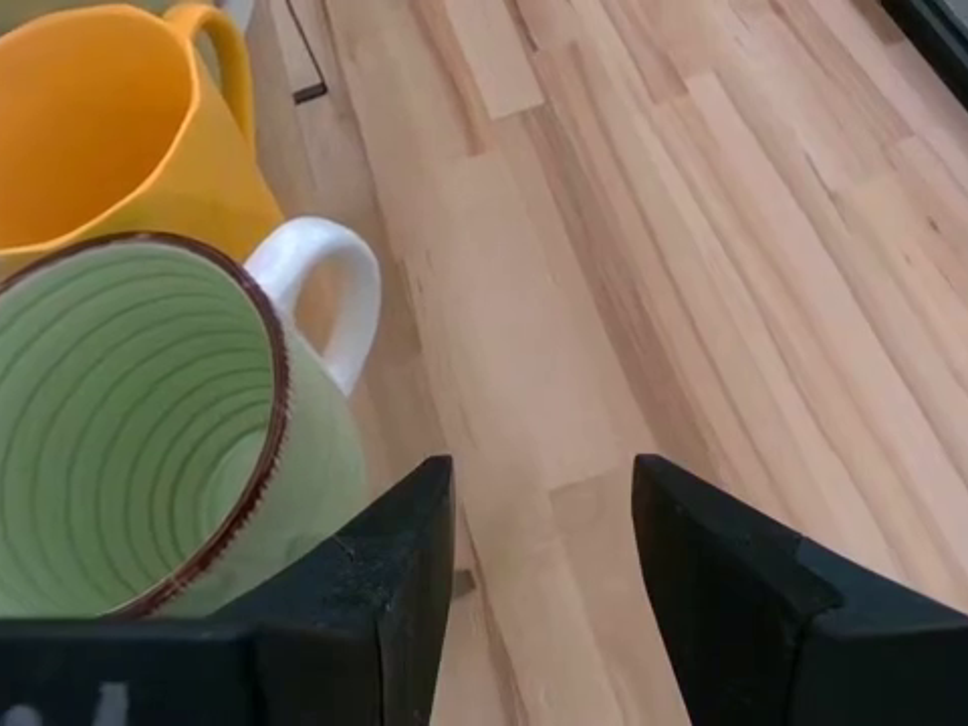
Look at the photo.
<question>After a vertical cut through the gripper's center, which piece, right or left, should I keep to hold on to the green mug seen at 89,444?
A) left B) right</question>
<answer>A) left</answer>
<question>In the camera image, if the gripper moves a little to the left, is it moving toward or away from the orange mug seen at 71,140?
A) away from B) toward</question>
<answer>B) toward</answer>
